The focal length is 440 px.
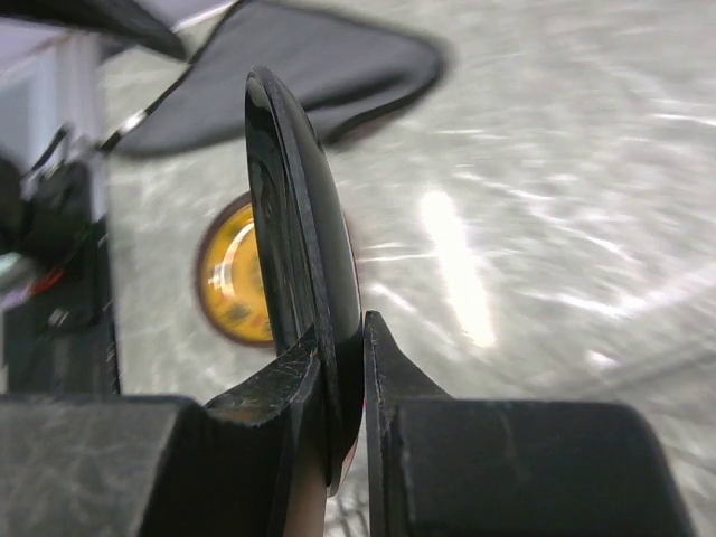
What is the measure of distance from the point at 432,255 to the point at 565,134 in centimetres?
16.4

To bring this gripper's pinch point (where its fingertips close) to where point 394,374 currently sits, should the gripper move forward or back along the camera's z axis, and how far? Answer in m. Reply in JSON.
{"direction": "back", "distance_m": 0.060}

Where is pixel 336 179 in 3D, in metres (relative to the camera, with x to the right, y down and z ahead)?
(-0.030, -0.085, 0.433)

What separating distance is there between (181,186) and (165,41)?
36.1 centimetres

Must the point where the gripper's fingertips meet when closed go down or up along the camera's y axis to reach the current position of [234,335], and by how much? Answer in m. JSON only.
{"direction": "down", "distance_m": 0.042}

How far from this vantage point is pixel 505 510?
2.9cm

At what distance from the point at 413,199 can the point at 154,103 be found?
321 mm

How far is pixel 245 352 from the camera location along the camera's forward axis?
1.323 ft

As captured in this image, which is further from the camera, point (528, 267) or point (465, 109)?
point (465, 109)

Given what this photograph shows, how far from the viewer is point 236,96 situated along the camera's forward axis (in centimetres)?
47.1

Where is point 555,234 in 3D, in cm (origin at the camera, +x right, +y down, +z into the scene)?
(16.1, -2.7, 37.3)

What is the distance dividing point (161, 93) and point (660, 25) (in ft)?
1.72

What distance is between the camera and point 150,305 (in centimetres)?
43.8

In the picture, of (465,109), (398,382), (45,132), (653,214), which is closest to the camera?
(398,382)

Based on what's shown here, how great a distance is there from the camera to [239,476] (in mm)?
43

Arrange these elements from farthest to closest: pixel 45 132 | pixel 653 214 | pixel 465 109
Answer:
pixel 45 132, pixel 465 109, pixel 653 214

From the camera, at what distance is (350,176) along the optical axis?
16.94 inches

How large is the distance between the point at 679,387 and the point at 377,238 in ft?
0.87

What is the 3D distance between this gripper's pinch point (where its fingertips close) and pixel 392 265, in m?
0.25

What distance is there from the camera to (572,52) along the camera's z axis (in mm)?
417

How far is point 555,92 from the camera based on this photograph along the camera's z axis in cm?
40.9

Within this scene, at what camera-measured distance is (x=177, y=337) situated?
42.3 centimetres

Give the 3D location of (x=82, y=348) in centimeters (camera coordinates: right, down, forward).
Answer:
(-28.6, 8.3, 43.9)

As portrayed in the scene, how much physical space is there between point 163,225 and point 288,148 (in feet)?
1.33

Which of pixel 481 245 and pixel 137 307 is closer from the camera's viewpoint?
pixel 481 245

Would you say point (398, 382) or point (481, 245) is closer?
point (398, 382)

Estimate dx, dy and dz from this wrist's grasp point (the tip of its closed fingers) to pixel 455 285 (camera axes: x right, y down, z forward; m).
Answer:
(0.082, -0.001, 0.230)
